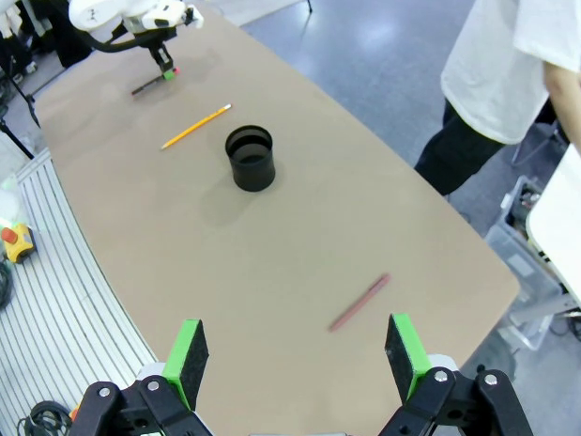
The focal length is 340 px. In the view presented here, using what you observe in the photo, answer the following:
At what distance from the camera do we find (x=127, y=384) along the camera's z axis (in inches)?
24.43

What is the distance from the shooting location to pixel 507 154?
5.809 ft

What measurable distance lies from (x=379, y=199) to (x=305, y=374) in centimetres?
34.4

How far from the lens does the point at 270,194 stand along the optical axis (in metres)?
0.640

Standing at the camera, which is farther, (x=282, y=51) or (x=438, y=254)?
(x=282, y=51)

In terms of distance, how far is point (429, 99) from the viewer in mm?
1952

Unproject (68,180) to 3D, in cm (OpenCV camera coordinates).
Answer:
(-50.7, -8.8, 66.3)

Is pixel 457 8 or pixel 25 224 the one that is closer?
pixel 25 224

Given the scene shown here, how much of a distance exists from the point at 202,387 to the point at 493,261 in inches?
22.92

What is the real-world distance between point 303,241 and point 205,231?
18.1 centimetres

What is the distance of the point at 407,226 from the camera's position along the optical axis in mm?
612

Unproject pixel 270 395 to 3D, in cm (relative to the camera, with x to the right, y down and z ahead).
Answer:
(-3.2, 28.5, 50.0)

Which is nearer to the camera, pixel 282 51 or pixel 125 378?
pixel 125 378

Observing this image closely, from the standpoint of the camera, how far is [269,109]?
28.42 inches

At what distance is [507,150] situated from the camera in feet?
5.845

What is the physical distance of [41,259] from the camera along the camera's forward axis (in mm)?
726

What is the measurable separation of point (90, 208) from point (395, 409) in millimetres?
700
